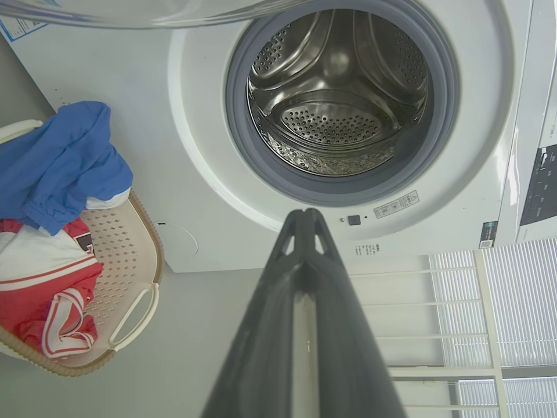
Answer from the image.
- Which one's further back, pixel 456,319 or pixel 109,332?
- pixel 456,319
- What is the Euclidean distance between pixel 502,83 and pixel 383,324? (Unit: meters)
- ~1.873 meters
- what is distance between pixel 109,332 and pixel 456,319
(Unit: meters)
- ~1.917 meters
- For the log: distance between pixel 48,364 and pixel 279,187? (Unit: meters)
- ~0.389 meters
- Next: pixel 383,324 or pixel 279,187, which is closer to the camera?
- pixel 279,187
- I need to know if pixel 86,52 is closer than 0.2 meters to the camera. (yes/no)
- no
- Camera distance of pixel 48,364? (Unit: meters)
- ~0.343 meters
- From the camera, how far is pixel 502,83? (Unit: meters)
- ~0.338 meters
